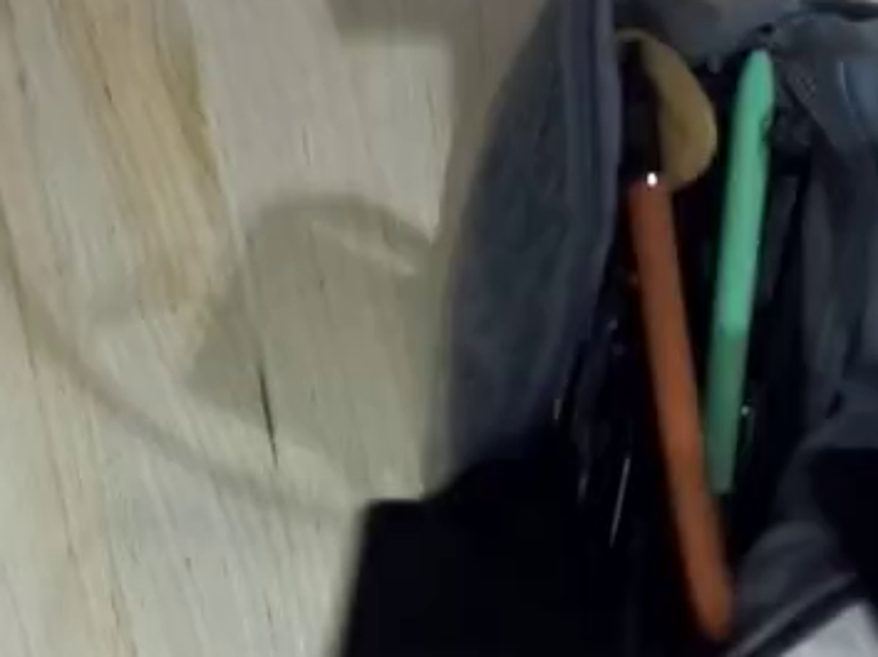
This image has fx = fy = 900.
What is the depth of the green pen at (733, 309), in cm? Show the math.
Real size ≈ 10.9 cm
Endpoints: (717, 494), (756, 52)
Size in pixels = sqrt((756 - 717)^2 + (494 - 52)^2) = 444 px
Depth = focal length * real size / size in pixels = 900 * 10.9 / 444 = 22.1 cm
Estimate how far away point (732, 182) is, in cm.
22.5
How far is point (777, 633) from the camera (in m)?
0.21
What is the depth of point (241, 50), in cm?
24.1
